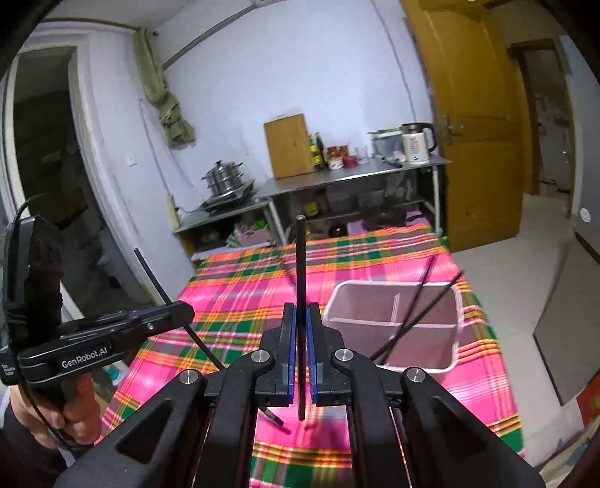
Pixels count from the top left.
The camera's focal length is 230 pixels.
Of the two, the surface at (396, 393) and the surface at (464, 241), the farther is the surface at (464, 241).
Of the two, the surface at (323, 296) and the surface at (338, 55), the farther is the surface at (338, 55).
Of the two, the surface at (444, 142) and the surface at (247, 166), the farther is the surface at (247, 166).
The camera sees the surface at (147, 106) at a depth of 118.5 cm.
